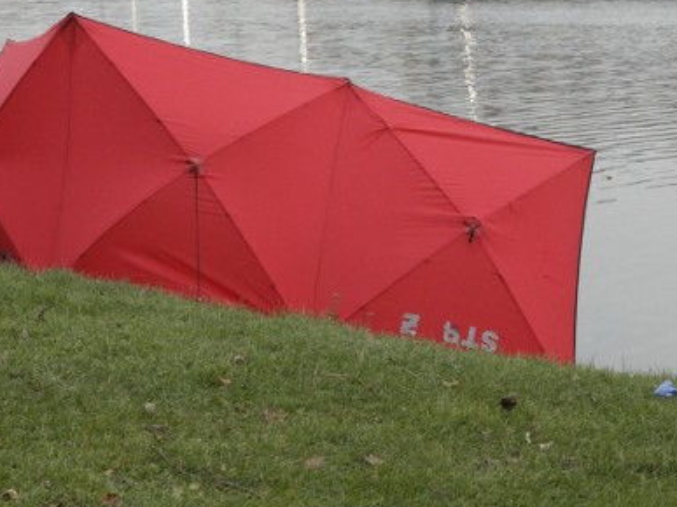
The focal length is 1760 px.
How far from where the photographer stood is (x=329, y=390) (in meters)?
7.63

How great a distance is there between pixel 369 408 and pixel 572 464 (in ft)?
3.28

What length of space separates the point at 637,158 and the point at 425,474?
15.5 m

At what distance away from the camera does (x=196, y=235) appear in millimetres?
11104

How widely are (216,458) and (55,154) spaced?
18.8ft

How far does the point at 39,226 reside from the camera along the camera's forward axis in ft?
38.9

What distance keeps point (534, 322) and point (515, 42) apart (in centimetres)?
3061

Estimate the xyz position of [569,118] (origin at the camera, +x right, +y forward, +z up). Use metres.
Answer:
(3.39, 25.77, 1.99)

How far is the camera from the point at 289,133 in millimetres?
11390

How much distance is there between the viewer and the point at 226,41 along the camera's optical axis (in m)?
43.3

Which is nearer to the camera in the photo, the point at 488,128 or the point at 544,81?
the point at 488,128

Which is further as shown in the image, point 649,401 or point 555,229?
point 555,229

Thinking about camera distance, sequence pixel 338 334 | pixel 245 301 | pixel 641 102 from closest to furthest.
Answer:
pixel 338 334, pixel 245 301, pixel 641 102

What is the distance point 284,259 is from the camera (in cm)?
1102

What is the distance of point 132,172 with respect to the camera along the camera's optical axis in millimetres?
11468

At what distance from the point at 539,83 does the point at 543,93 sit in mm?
1821

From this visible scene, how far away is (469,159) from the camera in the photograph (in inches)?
454

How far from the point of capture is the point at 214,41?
142 feet

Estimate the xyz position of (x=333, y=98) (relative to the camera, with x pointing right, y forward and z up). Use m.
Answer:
(-0.03, 11.58, 1.02)

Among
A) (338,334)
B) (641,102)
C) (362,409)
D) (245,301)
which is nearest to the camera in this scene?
(362,409)

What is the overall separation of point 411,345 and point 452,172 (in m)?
2.86

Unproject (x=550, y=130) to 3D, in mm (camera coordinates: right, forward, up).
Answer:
(2914, 24141, 1697)

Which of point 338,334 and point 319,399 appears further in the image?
point 338,334
